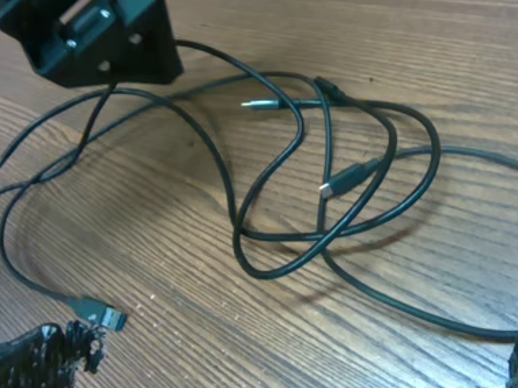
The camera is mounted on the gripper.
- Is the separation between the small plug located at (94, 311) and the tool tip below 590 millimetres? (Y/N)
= Y
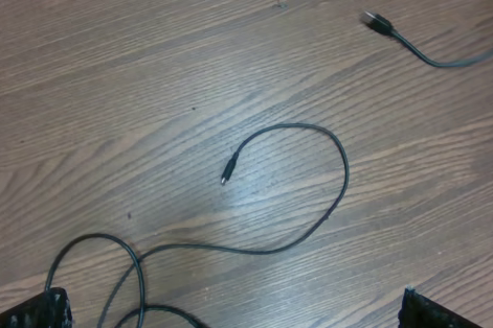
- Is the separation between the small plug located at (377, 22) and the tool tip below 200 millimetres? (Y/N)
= N
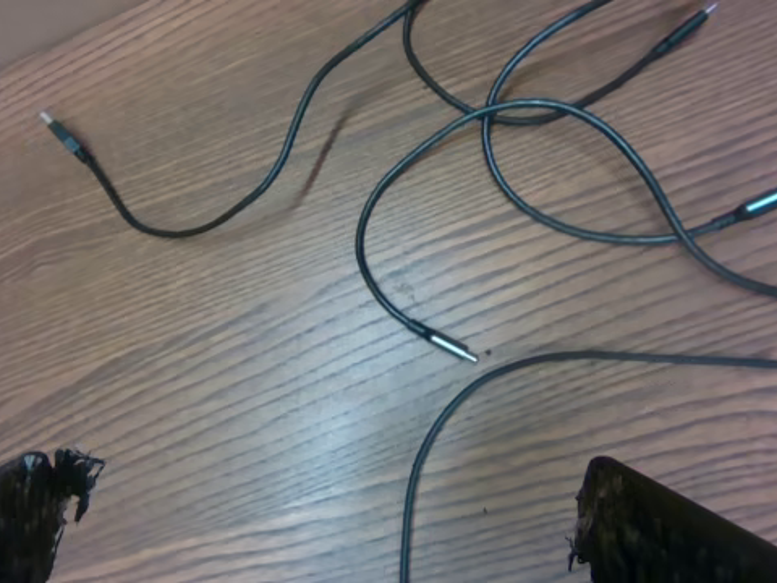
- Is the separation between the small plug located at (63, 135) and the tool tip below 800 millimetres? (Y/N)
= Y
